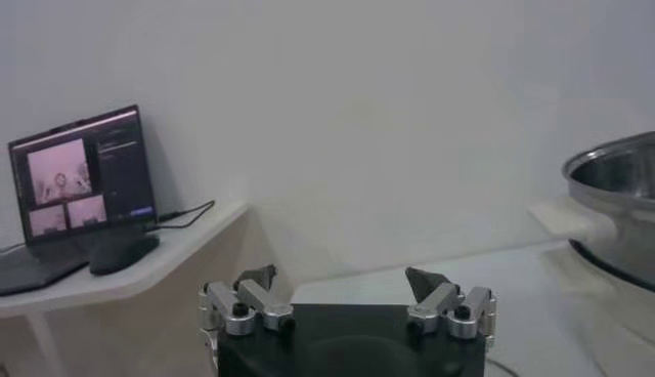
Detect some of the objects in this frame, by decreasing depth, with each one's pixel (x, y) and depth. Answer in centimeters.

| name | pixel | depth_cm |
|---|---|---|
| black laptop | [78, 182] | 75.1 |
| black computer mouse | [116, 257] | 46.1 |
| silver metal pot | [615, 179] | 38.2 |

